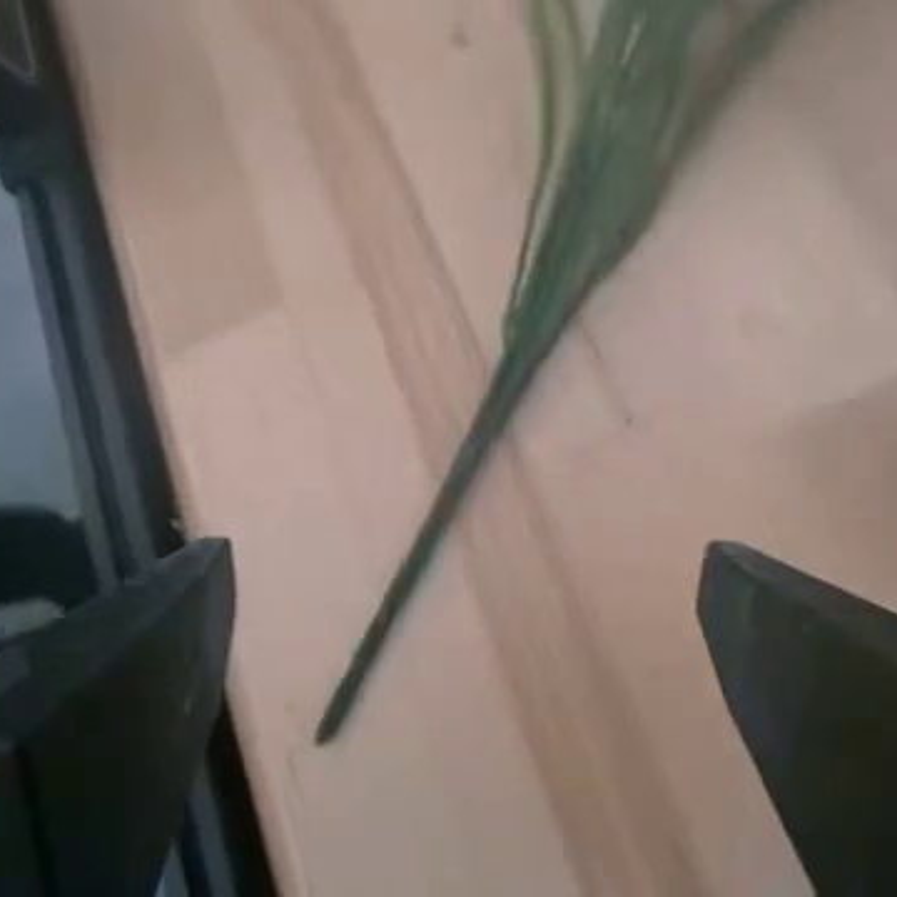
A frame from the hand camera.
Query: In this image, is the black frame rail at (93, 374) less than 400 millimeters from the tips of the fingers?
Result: Yes
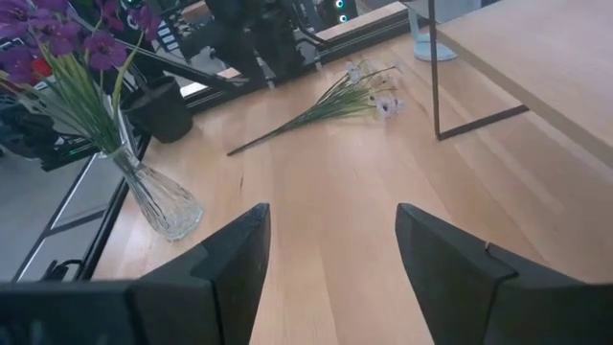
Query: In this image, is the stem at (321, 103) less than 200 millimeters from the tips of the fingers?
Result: No
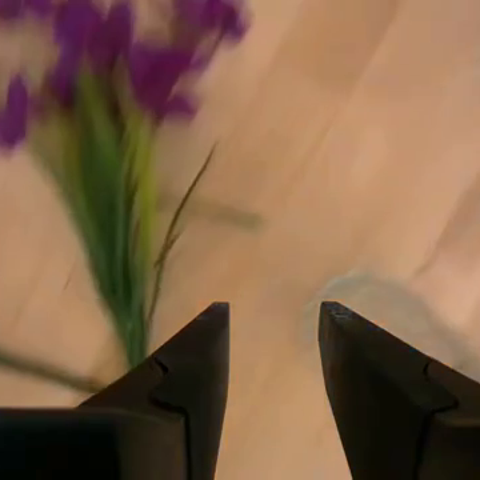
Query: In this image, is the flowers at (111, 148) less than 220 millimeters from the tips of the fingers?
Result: Yes
